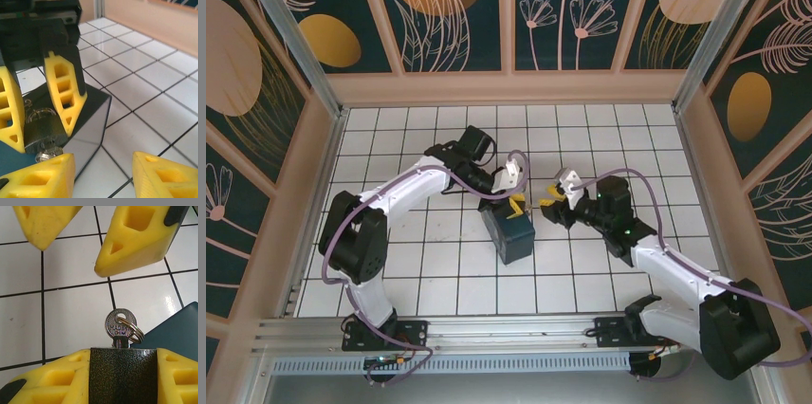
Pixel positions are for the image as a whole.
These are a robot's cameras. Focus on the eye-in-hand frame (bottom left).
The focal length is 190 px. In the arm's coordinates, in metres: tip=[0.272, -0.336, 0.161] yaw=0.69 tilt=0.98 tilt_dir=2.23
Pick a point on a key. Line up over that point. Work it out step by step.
Key: pixel (120, 325)
Going straight down, the gripper lands at: (120, 359)
Gap right in the picture ≈ 0.000 m
Gap up in the picture ≈ 0.018 m
Picture right, in the arm's axes = (cos(yaw), sin(yaw)) = (cos(0.69), sin(0.69)) = (0.771, 0.637)
Picture up, in the arm's axes = (-sin(yaw), cos(yaw)) = (-0.637, 0.771)
Move = gap right × picture right + gap up × picture up = 0.000 × (0.771, 0.637) + 0.018 × (-0.637, 0.771) = (-0.011, 0.014) m
New position = tip + move = (0.272, -0.336) + (-0.011, 0.014) = (0.261, -0.322) m
Distance to move = √((-0.011)² + 0.014²) = 0.018 m
Lined up to begin with (within 0.02 m)? 0.018 < 0.02, so yes
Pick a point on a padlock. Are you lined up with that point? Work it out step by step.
Padlock: pixel (123, 376)
Going straight down, the gripper lands at: (120, 359)
Gap right in the picture ≈ 0.001 m
Gap up in the picture ≈ -0.008 m
Picture right, in the arm's axes = (cos(yaw), sin(yaw)) = (cos(0.69), sin(0.69)) = (0.771, 0.637)
Picture up, in the arm's axes = (-sin(yaw), cos(yaw)) = (-0.637, 0.771)
Move = gap right × picture right + gap up × picture up = 0.001 × (0.771, 0.637) + (-0.008) × (-0.637, 0.771) = (0.006, -0.006) m
New position = tip + move = (0.272, -0.336) + (0.006, -0.006) = (0.278, -0.342) m
Distance to move = √(0.006² + (-0.006)²) = 0.008 m
Lined up (within 0.02 m)? 0.008 < 0.02, so yes
